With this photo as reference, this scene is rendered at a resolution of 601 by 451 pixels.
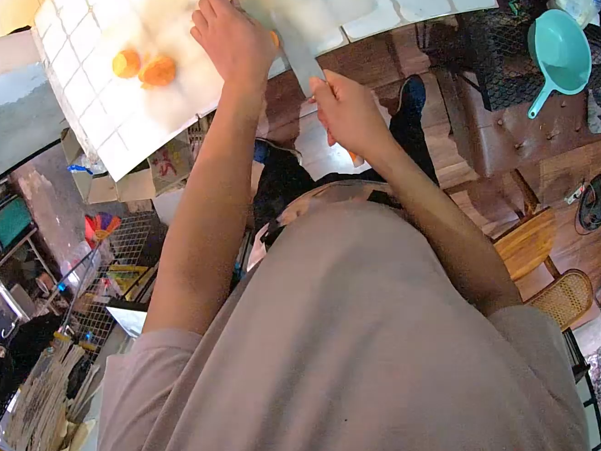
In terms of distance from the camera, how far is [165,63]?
12.69 inches

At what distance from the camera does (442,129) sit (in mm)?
1097

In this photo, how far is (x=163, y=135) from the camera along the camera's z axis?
1.342 feet

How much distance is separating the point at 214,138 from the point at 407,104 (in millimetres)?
1052

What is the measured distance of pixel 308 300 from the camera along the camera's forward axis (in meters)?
0.224

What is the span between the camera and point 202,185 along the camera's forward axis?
29.3 cm

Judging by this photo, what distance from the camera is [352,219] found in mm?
318

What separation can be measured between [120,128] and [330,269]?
44.3 centimetres

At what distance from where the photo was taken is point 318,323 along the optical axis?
0.208 metres

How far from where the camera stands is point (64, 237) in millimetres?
1932

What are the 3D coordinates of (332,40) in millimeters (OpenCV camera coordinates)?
(44, -245, 310)

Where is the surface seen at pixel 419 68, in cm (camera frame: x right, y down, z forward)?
(51.4, -67.9, 99.2)

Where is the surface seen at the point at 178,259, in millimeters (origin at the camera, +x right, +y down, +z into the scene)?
(-126, 34, 267)

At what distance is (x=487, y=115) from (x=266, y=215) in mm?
799

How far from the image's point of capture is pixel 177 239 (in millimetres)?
275
